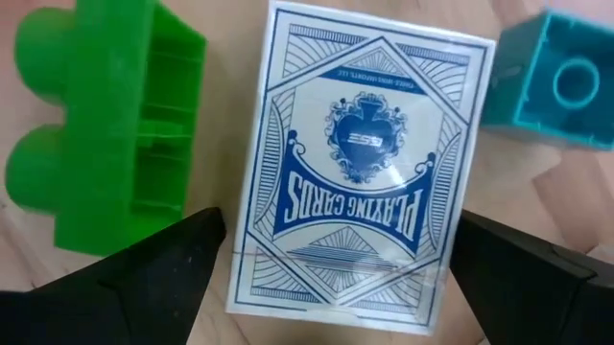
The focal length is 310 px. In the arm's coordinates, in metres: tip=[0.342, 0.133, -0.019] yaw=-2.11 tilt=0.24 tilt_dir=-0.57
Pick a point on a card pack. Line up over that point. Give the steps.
Card pack: pixel (360, 172)
Going straight down, the gripper lands at: (336, 223)
Gap right in the image ≈ 0.003 m
Gap up in the image ≈ 0.020 m
Image right, in the arm's axes = (cos(yaw), sin(yaw)) = (cos(-2.11), sin(-2.11)) = (-0.513, -0.858)
Image up, in the arm's axes = (-sin(yaw), cos(yaw)) = (0.858, -0.513)
Move = gap right × image right + gap up × image up = 0.003 × (-0.513, -0.858) + 0.020 × (0.858, -0.513) = (0.016, -0.013) m
New position = tip + move = (0.342, 0.133) + (0.016, -0.013) = (0.358, 0.120) m
Length of the move = √(0.016² + (-0.013)²) = 0.021 m
Already lined up (within 0.02 m)? 0.021 ≥ 0.02, so no
